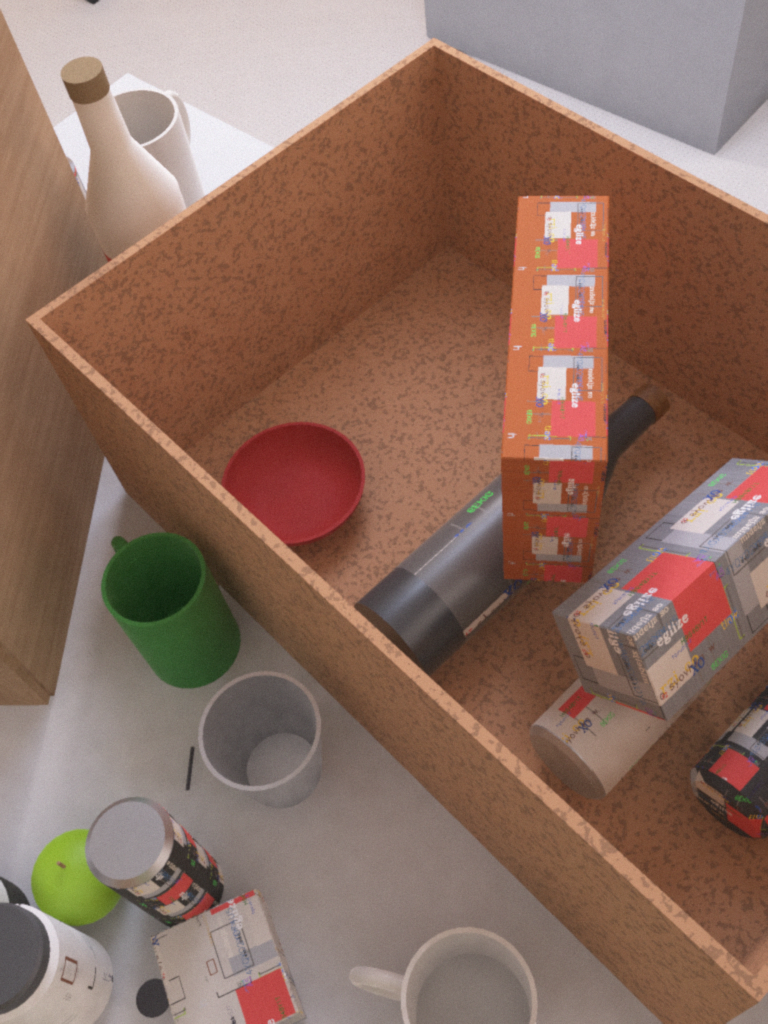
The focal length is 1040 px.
Q1. What is the direct line distance between the spot at pixel <492, 427> and the box located at <228, 967>?
a: 0.473 m b: 0.281 m
A1. a

Q2. Say the depth of the mug located at <459, 981>.
a: 0.666 m b: 1.440 m c: 0.308 m d: 3.116 m
A2. a

Q3. Tell me if the coin located at <152, 998> is nearer to the camera than 0.3 m.
a: Yes b: No
A3. b

